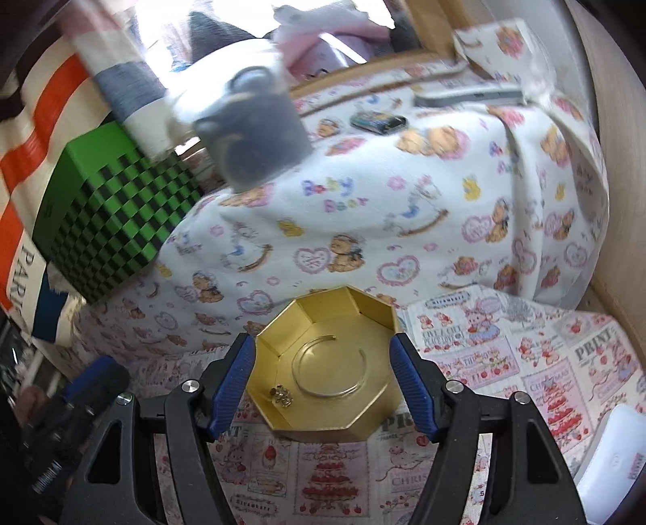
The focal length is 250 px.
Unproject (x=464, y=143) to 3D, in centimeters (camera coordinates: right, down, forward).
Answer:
(9.1, -8.2, 12.4)

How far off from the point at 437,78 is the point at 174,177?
29.9 cm

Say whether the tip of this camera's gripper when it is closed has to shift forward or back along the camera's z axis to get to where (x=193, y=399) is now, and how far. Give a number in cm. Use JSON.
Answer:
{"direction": "back", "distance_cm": 6.3}

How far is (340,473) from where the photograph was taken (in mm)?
129

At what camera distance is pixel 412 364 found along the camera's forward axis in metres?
0.09

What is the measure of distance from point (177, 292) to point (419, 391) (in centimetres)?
23.4

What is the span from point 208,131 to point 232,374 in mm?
157

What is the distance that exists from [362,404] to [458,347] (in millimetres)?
86

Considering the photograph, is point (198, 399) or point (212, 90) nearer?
point (198, 399)

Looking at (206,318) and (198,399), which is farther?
(206,318)

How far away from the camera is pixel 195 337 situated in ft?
0.90

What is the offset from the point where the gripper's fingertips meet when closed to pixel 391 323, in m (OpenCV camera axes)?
(0.054, 0.005, 0.063)

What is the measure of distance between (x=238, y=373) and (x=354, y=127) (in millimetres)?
219

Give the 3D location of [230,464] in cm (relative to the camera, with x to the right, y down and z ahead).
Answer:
(-8.0, 16.6, 15.5)

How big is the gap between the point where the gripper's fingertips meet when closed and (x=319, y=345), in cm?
9.6

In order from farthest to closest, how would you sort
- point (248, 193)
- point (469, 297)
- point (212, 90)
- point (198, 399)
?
point (469, 297)
point (248, 193)
point (212, 90)
point (198, 399)

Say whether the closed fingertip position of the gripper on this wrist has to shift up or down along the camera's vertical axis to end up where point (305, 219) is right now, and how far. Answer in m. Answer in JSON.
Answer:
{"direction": "up", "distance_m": 0.072}

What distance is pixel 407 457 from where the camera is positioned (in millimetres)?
119

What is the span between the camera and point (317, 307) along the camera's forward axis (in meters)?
0.23

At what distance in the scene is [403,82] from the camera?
18.6 centimetres

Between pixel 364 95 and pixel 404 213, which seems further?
pixel 364 95

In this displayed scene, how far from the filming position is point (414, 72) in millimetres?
179

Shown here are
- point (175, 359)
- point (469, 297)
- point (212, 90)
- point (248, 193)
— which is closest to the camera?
point (212, 90)

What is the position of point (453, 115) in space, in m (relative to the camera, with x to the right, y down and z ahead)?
(0.087, -0.104, 0.124)

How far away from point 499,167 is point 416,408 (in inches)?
6.50

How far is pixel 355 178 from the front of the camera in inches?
5.68

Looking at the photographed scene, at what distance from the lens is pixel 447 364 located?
159 millimetres
